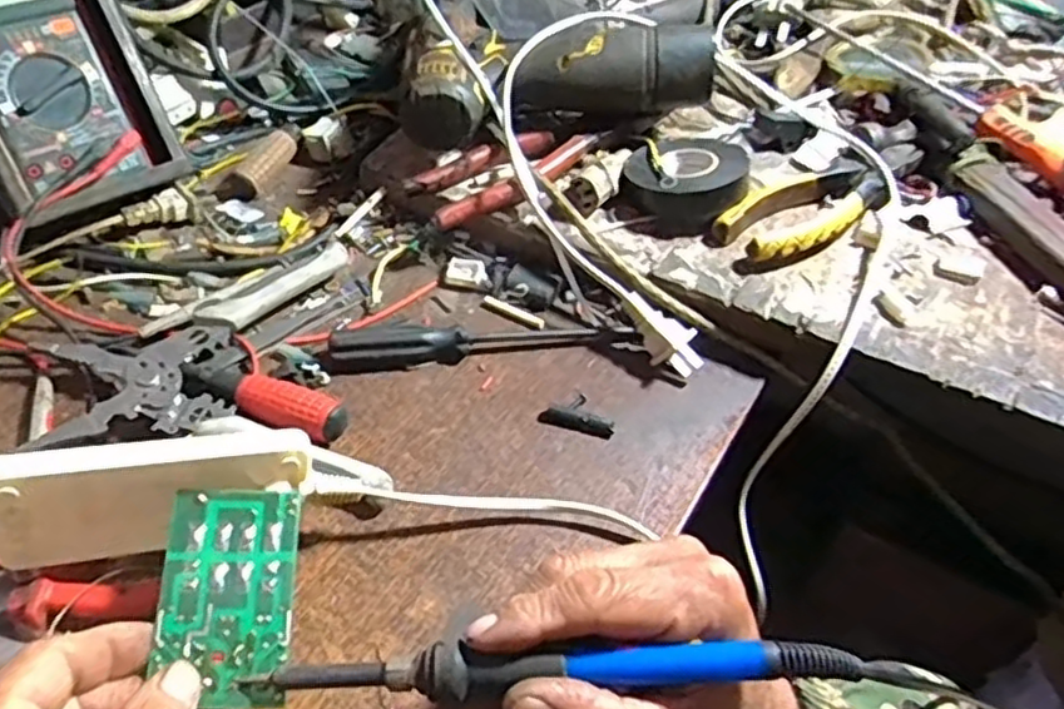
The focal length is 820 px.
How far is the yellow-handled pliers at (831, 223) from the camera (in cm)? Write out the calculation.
Edges: (715, 246), (915, 132)
Real size parallel to the image plane ≈ 14.4 cm
Size in the image = √((915 - 715)² + (246 - 132)²) = 230 px
Distance from the camera = focal length · real size / size in the image = 820 · 14.4 / 230 = 51.3 cm
